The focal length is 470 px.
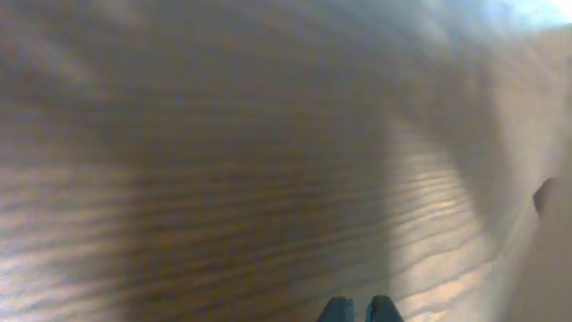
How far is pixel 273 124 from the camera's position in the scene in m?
0.223

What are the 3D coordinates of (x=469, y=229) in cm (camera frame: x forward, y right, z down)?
(40.8, 16.7, 6.3)

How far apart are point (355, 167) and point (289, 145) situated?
0.193ft

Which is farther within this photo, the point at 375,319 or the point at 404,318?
the point at 404,318

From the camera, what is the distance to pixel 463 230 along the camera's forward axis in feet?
1.299

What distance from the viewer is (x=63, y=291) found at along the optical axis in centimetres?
15.4

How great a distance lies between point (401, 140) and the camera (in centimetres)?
31.4

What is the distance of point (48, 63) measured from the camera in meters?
0.151

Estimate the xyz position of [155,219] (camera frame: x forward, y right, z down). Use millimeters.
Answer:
(177, -46, 21)

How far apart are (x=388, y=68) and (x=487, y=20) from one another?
22.0 centimetres

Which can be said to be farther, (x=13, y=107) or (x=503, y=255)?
(x=503, y=255)

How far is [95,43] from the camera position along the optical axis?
0.161 metres

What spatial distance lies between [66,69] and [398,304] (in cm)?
24.5

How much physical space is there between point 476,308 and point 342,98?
0.275m

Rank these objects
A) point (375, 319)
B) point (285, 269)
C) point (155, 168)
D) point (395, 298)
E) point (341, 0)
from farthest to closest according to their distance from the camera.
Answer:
point (395, 298) > point (341, 0) > point (285, 269) > point (155, 168) > point (375, 319)

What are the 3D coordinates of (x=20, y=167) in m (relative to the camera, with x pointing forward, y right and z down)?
(0.146, -0.075, 0.002)

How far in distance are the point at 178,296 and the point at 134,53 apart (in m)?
0.090

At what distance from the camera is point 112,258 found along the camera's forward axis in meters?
0.165

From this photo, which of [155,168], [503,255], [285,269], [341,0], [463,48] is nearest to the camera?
[155,168]

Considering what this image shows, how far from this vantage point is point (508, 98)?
19.76 inches

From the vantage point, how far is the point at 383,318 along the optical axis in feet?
0.262

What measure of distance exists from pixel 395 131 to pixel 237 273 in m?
0.156
